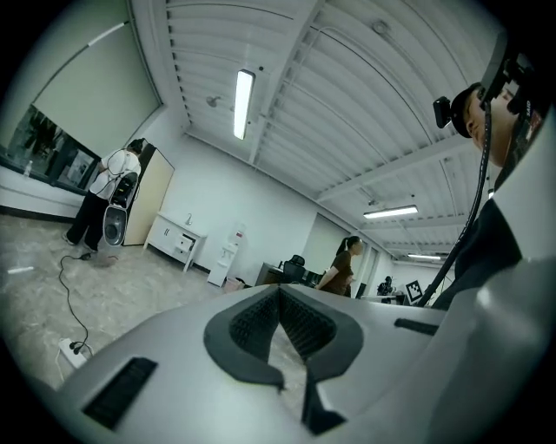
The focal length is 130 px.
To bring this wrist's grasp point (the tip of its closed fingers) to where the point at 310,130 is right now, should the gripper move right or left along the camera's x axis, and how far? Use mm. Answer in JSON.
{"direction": "right", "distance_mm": 481}

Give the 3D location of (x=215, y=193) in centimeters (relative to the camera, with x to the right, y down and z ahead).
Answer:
(-144.6, -63.4, 279.6)

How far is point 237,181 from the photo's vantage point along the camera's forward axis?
2979mm

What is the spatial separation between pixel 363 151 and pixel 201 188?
322.3 centimetres

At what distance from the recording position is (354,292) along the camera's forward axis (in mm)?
3912

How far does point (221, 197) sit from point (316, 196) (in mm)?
2365

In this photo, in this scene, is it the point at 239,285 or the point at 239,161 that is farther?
the point at 239,161

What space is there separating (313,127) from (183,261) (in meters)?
3.152

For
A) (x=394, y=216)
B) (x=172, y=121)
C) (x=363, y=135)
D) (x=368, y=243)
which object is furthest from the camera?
(x=368, y=243)

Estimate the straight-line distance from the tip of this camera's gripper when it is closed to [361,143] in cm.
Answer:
218.5

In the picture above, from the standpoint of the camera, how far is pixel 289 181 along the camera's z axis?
124.38 inches

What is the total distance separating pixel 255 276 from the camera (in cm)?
292.4

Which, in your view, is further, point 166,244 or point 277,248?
point 277,248

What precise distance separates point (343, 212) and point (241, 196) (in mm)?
2875

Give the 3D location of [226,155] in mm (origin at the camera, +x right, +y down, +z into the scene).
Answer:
(-1290, -1639, 2932)

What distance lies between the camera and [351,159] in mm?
1905

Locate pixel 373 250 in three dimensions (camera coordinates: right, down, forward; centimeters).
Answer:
(370.5, 112.9, 442.5)

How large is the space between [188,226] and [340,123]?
3295mm

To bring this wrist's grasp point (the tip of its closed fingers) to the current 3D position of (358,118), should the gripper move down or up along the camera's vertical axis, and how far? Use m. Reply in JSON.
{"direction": "up", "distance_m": 1.330}

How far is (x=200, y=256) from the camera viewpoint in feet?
8.493

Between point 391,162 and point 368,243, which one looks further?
point 368,243

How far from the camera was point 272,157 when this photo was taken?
274.8 cm

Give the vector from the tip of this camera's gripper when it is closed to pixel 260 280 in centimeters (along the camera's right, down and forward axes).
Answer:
(-39.5, 121.1, 253.2)

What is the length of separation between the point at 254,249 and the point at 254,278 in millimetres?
707

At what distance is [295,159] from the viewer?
250.5 cm

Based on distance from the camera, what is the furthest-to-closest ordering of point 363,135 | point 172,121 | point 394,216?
point 394,216 → point 172,121 → point 363,135

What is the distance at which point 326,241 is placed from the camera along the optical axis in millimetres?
3721
